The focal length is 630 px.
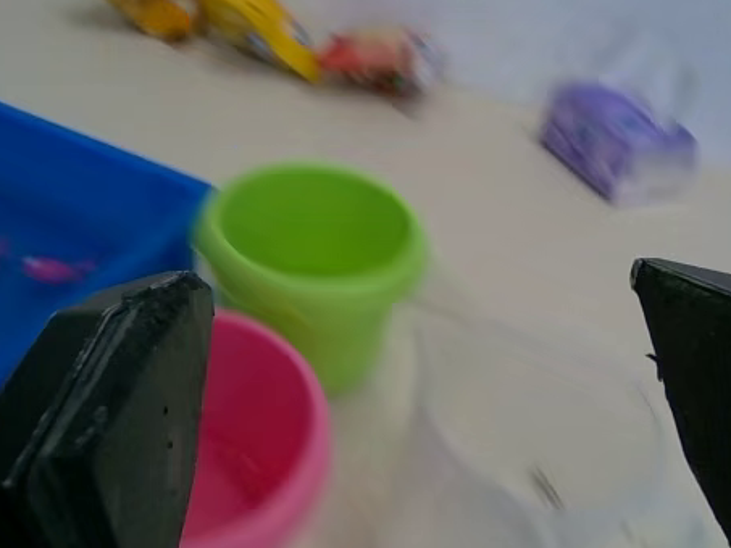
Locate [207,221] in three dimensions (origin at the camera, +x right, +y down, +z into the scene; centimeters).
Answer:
(-7.5, -2.5, 30.4)

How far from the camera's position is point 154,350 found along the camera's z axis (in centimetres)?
7.2

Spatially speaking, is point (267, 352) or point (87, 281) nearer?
point (267, 352)

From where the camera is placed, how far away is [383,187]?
352 mm

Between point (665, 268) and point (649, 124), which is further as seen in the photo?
point (649, 124)

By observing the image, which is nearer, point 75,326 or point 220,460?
point 75,326

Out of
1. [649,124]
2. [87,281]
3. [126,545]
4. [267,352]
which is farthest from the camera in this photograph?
[649,124]

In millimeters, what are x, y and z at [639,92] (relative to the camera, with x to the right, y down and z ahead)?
(278, -185, 628)

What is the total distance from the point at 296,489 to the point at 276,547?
2.2 centimetres

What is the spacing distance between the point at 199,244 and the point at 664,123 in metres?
0.486

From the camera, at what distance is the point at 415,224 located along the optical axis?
32.5 centimetres

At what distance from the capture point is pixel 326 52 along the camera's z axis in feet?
2.206

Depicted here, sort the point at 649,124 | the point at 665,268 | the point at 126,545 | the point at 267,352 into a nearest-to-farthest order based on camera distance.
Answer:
the point at 126,545 < the point at 665,268 < the point at 267,352 < the point at 649,124

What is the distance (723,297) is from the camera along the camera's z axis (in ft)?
0.243

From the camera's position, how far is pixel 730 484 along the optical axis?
7.4cm

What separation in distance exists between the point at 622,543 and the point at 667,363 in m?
0.263

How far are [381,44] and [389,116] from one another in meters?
0.075

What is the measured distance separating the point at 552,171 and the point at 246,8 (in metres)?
0.353

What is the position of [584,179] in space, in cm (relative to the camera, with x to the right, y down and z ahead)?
(22.2, -9.6, 63.1)

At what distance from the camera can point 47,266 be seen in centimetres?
37.1

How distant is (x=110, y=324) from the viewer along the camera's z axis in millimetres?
72

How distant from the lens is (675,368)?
8.8 cm

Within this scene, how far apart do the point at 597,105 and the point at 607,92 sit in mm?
25
